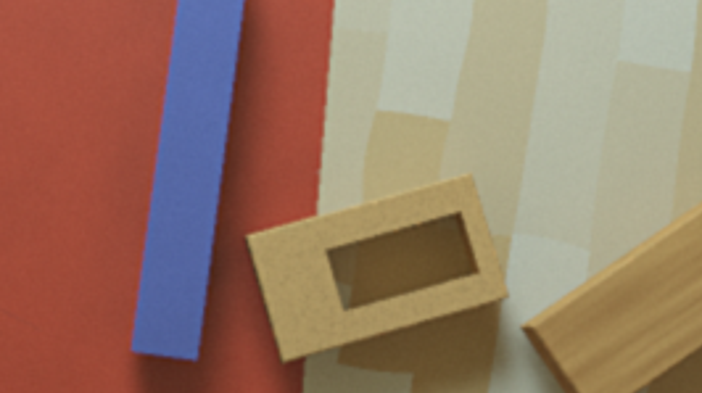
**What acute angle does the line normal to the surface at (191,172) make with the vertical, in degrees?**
0°

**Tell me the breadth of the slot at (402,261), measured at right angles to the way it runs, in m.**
0.017 metres

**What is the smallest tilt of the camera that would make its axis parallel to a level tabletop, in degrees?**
83°

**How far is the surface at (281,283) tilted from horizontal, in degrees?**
0°

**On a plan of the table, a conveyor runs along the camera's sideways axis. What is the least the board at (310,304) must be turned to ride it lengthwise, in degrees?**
16°

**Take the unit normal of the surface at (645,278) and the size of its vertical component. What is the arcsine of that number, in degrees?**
90°

